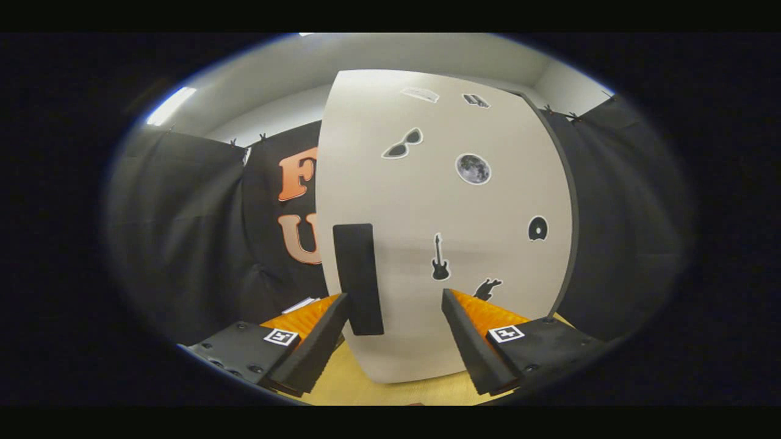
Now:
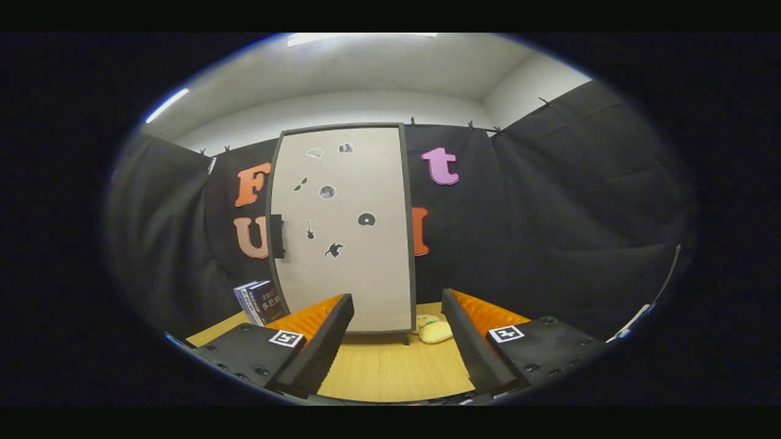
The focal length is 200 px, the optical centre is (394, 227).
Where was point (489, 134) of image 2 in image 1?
[569, 120]
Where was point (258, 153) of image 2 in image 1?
[303, 138]
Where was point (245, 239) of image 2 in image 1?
[294, 241]
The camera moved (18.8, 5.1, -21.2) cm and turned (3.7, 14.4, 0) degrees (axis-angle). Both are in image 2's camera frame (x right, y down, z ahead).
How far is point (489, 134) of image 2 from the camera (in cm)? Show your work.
Same point in image 1: (569, 120)
Lens distortion: too large to triangulate
Estimated depth ≈ 114.7 cm
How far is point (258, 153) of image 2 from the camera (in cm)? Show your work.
Same point in image 1: (303, 138)
Lens distortion: too large to triangulate
Estimated depth ≈ 104.4 cm
